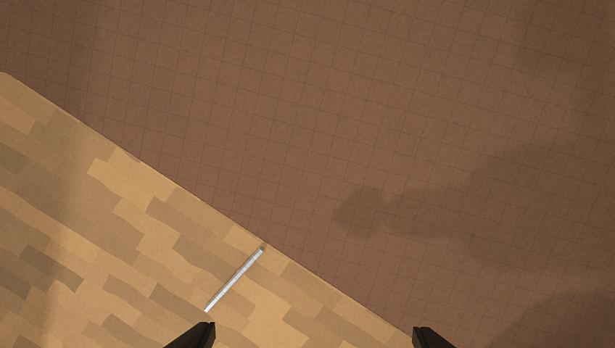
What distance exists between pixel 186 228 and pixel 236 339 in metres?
0.092

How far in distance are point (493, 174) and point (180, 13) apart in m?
0.225

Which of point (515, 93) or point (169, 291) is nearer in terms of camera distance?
point (515, 93)

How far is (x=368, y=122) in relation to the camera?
0.218 metres

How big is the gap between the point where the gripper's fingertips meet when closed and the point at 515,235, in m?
0.173

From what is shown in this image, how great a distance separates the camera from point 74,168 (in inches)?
9.04

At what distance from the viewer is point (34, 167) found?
23.0 centimetres

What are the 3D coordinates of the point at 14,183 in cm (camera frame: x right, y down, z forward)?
(-20.2, 0.6, 23.3)

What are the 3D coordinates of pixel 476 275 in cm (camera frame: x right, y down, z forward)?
(11.8, 7.1, 23.4)

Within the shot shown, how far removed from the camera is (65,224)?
237mm

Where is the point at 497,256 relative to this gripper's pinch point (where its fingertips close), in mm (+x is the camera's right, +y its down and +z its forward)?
(128, -2, 106)

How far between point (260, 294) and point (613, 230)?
0.244m

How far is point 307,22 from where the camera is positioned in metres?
0.208

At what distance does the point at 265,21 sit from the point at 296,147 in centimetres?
8.0

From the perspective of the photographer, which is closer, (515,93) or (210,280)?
(515,93)

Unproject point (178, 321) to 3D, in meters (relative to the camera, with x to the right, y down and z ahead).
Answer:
(-0.095, 0.109, 0.248)

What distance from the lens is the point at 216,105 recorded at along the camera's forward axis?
0.219 meters

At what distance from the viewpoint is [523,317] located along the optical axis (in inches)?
9.40

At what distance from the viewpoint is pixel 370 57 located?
0.690ft

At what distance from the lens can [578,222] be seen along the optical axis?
22.5 cm

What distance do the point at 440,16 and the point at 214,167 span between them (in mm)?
171

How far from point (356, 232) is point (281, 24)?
0.144 metres

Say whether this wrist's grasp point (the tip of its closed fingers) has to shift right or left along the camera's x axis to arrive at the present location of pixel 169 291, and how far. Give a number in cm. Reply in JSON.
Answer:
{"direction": "left", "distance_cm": 10.2}
